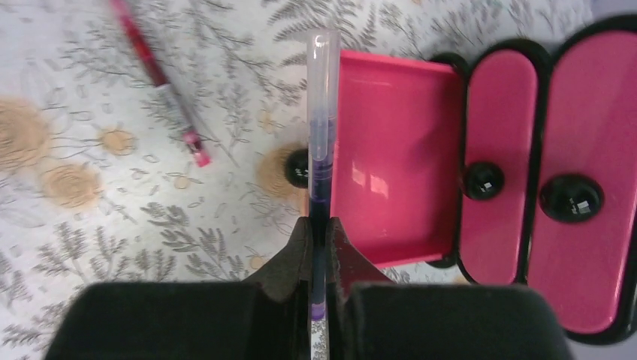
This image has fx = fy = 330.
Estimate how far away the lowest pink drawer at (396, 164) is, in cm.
27.1
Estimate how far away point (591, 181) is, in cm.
17.9
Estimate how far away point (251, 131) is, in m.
0.247
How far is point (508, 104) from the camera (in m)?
0.223
